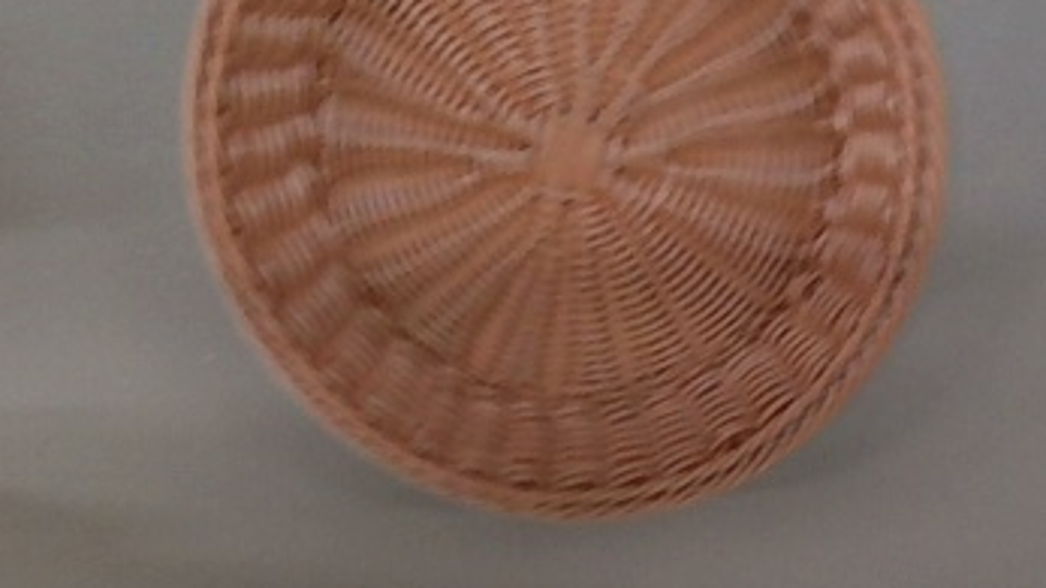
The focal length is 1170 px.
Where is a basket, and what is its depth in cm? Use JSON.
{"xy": [568, 101], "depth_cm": 48.2}
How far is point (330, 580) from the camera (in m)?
0.573
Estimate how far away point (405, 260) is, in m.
0.507
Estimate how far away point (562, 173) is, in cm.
49.1
